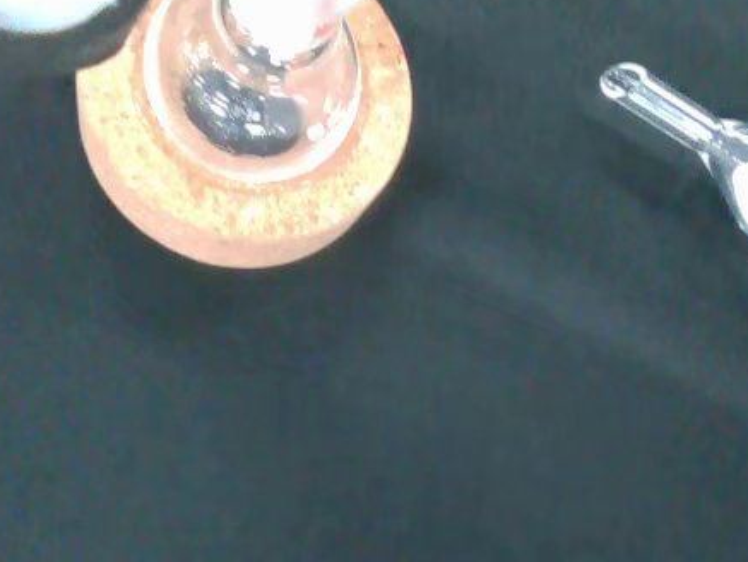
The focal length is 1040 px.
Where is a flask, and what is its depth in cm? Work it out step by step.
Pixel: (249, 108)
Endpoints: (144, 71), (360, 71)
Span in pixels = 360 − 144 = 216 px
Actual span ≈ 4.9 cm
Distance = focal length × actual span ÷ span in pixels = 1040 × 4.9 ÷ 216 = 23.6 cm
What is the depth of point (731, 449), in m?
0.309
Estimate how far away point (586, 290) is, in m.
0.301
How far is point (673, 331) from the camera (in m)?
0.309
